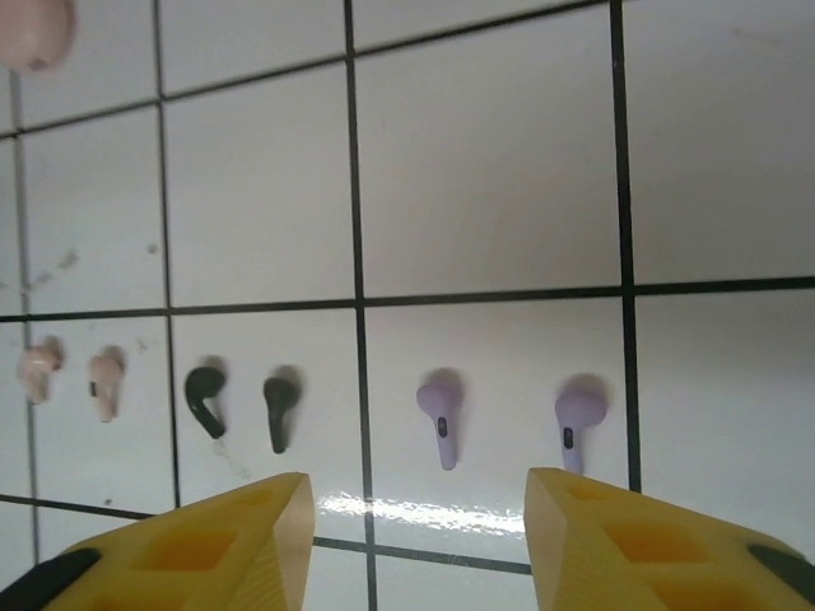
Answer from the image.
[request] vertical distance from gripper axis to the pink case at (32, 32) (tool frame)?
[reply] 8.5 cm up
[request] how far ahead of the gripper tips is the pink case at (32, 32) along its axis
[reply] 21.0 cm
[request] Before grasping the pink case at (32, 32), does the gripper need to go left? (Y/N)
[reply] Y
